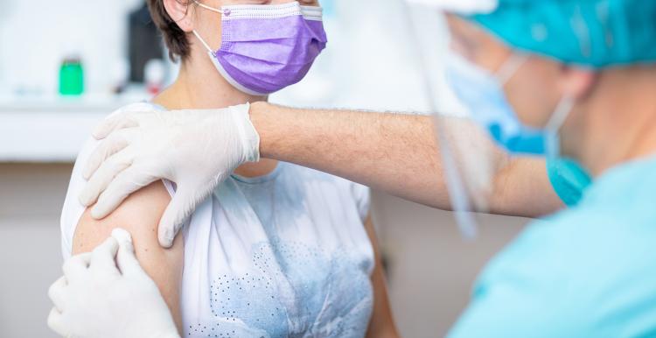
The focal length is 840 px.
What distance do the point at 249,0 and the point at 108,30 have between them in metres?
1.67

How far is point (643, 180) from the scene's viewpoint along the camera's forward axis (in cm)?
86

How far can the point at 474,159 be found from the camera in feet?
3.52

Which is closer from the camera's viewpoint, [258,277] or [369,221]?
[258,277]

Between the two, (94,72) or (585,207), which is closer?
(585,207)

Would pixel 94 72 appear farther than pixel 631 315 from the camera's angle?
Yes

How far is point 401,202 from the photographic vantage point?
3193 mm

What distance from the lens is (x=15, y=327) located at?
107 inches

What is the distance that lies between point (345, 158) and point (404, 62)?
113cm

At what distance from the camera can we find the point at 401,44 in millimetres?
1123

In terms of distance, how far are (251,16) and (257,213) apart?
370 mm

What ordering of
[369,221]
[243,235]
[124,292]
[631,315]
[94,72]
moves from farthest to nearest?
[94,72], [369,221], [243,235], [124,292], [631,315]

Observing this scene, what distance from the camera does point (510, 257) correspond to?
2.90 feet

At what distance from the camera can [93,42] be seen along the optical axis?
3061 mm

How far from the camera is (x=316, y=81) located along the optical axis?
2.81 metres

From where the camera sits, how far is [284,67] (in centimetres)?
156

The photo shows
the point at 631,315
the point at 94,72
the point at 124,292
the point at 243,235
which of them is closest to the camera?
the point at 631,315

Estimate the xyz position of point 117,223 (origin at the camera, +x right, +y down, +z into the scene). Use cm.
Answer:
(-35, 9, 140)

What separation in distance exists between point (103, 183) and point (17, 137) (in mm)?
1185

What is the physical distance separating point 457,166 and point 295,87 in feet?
5.78

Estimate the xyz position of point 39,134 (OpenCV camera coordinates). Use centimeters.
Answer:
(-85, -10, 246)

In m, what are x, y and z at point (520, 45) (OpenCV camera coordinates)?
(0.20, -0.13, 0.87)

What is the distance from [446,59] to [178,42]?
0.80 meters
